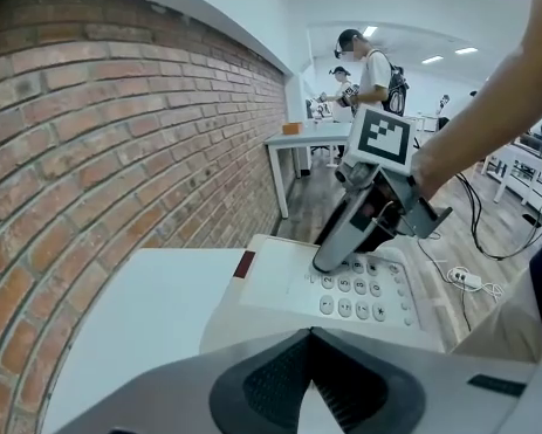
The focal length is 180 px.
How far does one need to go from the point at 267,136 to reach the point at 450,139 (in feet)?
5.014

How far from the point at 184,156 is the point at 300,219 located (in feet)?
4.430

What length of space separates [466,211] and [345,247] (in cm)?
243.6

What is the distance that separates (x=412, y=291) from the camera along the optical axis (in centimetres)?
15.4

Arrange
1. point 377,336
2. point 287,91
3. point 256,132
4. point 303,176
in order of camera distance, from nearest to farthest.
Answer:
point 377,336
point 256,132
point 287,91
point 303,176

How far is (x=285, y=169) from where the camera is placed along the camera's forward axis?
2.103 meters

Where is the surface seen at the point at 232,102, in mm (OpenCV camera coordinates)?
(-235, -646, 941)

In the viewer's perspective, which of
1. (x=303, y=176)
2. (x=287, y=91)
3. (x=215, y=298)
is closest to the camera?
(x=215, y=298)

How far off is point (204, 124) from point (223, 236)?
0.503 metres

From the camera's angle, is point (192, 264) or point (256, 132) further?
point (256, 132)

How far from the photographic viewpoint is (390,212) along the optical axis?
177 millimetres

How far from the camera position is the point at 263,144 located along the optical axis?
1.419m

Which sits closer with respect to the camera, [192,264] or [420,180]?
[420,180]

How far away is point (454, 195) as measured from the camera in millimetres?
1591

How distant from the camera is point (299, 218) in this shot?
6.006ft

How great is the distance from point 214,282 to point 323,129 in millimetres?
1761

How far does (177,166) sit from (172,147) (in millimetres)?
65

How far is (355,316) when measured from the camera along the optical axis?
0.453 ft

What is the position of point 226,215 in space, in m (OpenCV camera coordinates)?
(-0.220, -0.008, 0.883)

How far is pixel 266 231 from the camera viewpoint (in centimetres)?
140.7

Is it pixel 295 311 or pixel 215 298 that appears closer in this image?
pixel 295 311

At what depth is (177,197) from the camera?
0.593 metres

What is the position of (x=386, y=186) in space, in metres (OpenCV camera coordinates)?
(0.117, -0.035, 0.157)
